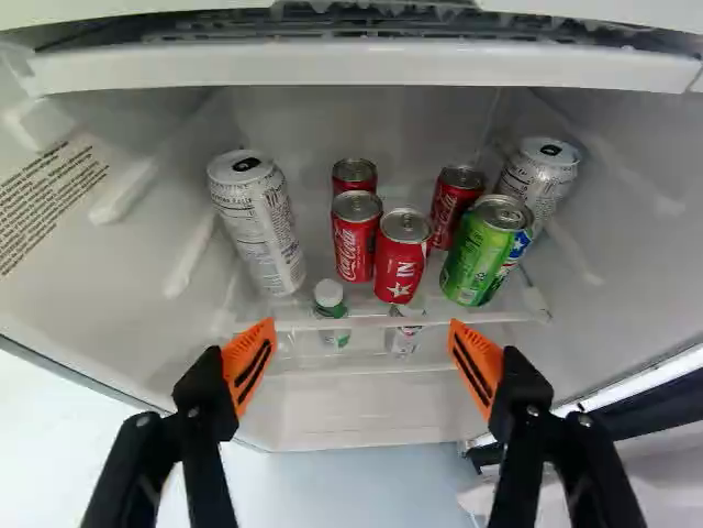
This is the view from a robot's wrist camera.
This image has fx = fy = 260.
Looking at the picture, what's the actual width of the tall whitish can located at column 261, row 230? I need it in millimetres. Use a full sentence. The tall whitish can located at column 261, row 230 is roughly 59 mm across.
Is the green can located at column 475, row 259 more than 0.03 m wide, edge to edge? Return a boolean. true
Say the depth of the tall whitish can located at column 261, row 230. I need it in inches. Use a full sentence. From the lens, the tall whitish can located at column 261, row 230 is about 9.4 in away.
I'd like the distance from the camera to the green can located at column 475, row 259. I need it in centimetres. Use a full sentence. The green can located at column 475, row 259 sits 25.8 cm from the camera.
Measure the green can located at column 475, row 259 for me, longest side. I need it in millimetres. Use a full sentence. Lengthwise, the green can located at column 475, row 259 comes in at around 125 mm.
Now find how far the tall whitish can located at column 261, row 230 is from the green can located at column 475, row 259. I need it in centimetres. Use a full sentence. As the crow flies, the green can located at column 475, row 259 to the tall whitish can located at column 261, row 230 is 20.5 cm.
